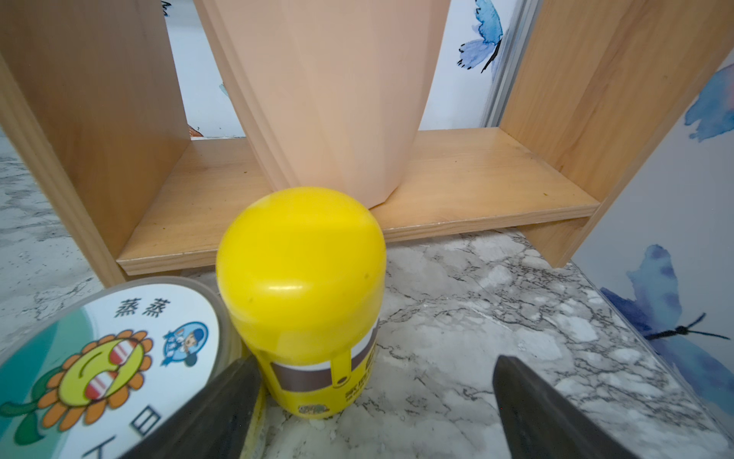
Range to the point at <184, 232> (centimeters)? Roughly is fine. roughly 16 cm
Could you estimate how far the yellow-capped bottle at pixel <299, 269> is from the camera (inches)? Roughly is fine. roughly 4 in
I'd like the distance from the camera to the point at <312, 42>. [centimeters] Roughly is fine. roughly 10 cm
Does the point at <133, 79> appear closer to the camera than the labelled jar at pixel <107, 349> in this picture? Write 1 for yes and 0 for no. 0
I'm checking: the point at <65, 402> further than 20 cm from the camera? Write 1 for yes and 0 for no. 0
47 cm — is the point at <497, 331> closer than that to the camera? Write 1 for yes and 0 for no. 1
